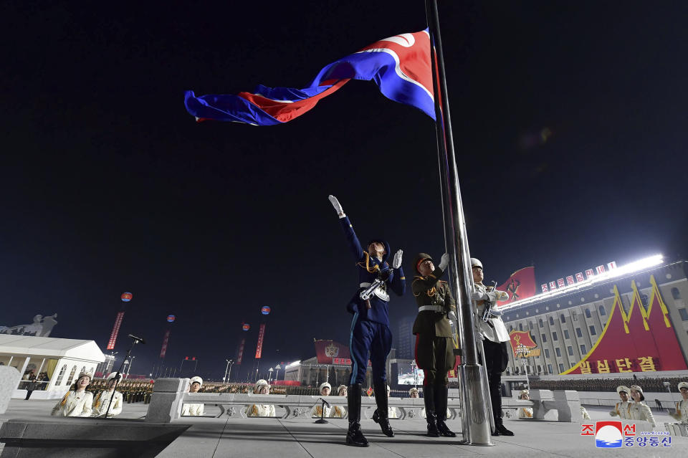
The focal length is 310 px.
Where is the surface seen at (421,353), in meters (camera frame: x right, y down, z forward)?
(1.11, 1.79, 4.46)

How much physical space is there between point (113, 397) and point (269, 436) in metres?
6.69

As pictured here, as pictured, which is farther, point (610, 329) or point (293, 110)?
point (610, 329)

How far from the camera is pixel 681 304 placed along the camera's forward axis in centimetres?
3409

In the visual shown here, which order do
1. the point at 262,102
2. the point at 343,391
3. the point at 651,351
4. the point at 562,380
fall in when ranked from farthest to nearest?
the point at 562,380 > the point at 651,351 > the point at 343,391 > the point at 262,102

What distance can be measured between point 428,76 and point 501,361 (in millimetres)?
6141

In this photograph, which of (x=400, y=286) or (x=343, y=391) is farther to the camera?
(x=343, y=391)

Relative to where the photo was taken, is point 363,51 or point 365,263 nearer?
point 365,263

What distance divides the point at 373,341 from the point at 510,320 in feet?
205

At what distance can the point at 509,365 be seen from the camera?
56.7 meters

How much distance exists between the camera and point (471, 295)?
364cm

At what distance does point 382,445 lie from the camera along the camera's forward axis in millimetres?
3217

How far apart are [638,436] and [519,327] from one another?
60498 millimetres

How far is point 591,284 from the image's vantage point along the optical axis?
145 feet

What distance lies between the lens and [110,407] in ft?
25.8

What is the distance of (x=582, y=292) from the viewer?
149 feet

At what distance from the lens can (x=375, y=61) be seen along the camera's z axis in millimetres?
6703

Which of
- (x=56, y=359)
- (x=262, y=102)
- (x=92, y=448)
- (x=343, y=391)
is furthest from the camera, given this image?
(x=56, y=359)

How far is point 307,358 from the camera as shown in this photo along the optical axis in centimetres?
7950

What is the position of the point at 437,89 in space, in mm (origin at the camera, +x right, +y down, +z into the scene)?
(1459, -2169, 4832)

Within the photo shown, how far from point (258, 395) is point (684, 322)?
152ft

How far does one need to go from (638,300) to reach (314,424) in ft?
158

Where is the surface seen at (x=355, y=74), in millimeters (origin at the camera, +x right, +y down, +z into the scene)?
(234, -3247, 6527)
